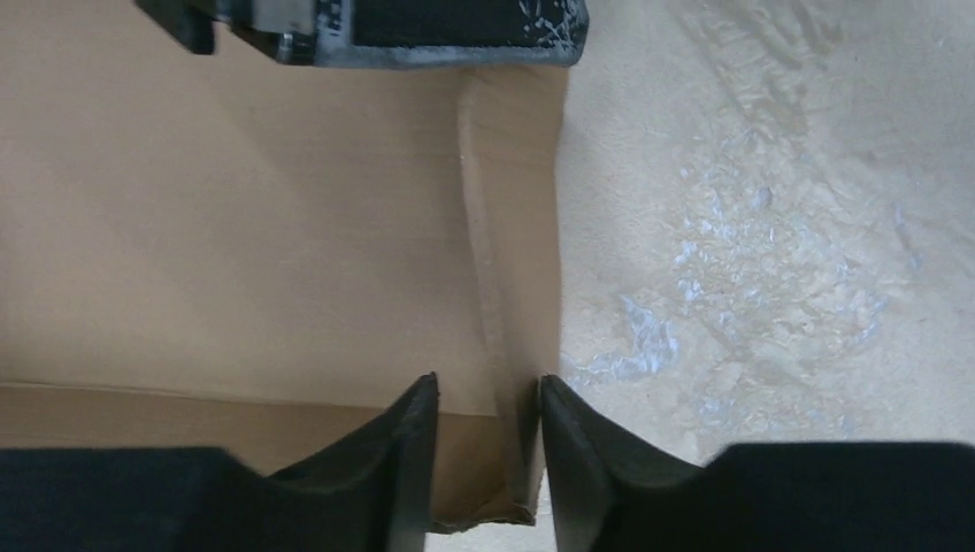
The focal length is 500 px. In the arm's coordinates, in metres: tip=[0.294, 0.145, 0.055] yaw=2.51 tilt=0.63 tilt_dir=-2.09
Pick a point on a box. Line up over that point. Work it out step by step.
Box: pixel (278, 235)
Going straight down, the gripper lands at: (490, 371)
Error right in the image ≈ -0.083 m
Error up in the image ≈ 0.036 m
Image right, in the arm's axes = (cos(yaw), sin(yaw)) = (cos(2.51), sin(2.51)) = (-0.807, 0.590)
Image up, in the arm's axes = (-sin(yaw), cos(yaw)) = (-0.590, -0.807)
Move = error right × image right + error up × image up = -0.083 × (-0.807, 0.590) + 0.036 × (-0.590, -0.807) = (0.046, -0.078) m
New position = tip + move = (0.294, 0.145) + (0.046, -0.078) = (0.340, 0.067) m
Distance to move = √(0.046² + (-0.078)²) = 0.091 m
Lined up to begin with (within 0.02 m)? 0.091 ≥ 0.02, so no
